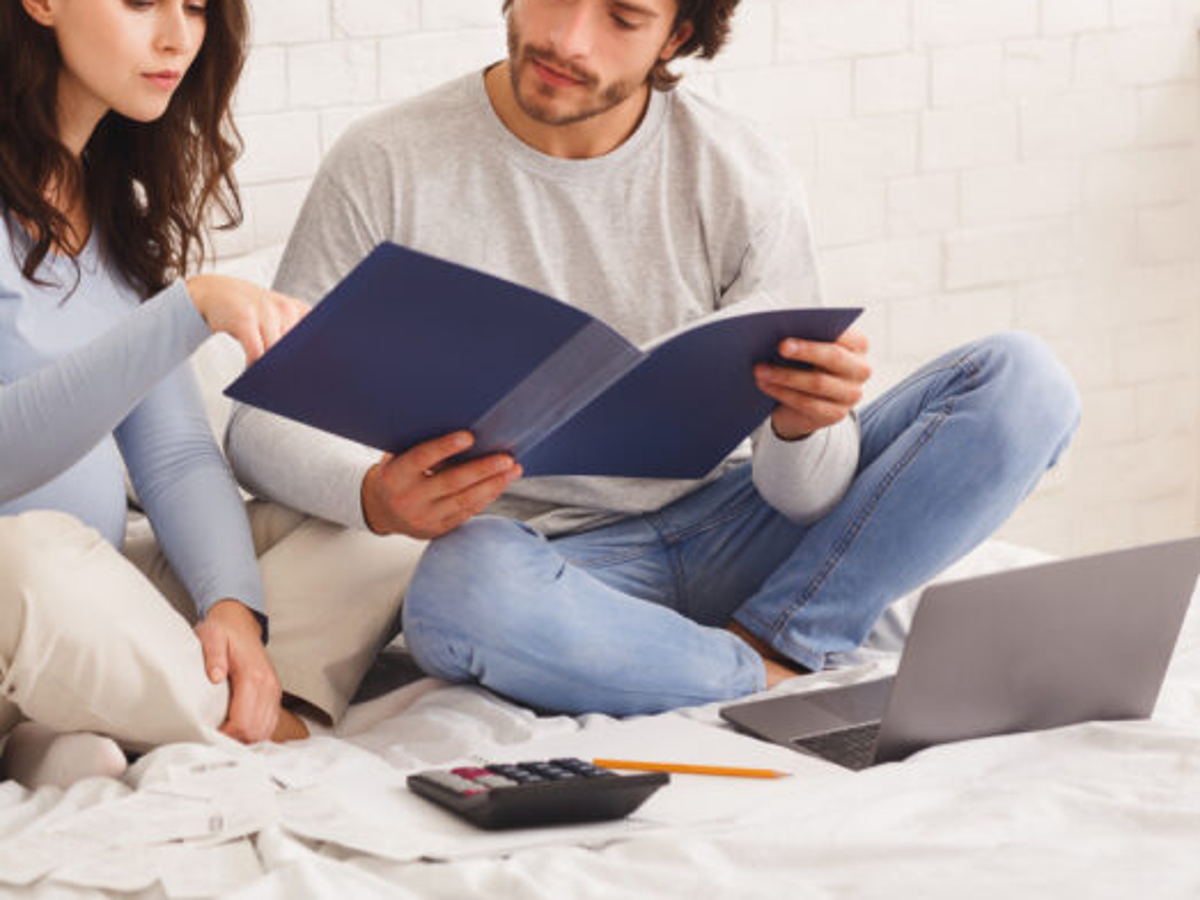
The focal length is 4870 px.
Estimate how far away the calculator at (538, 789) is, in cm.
444.0
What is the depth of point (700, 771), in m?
4.60
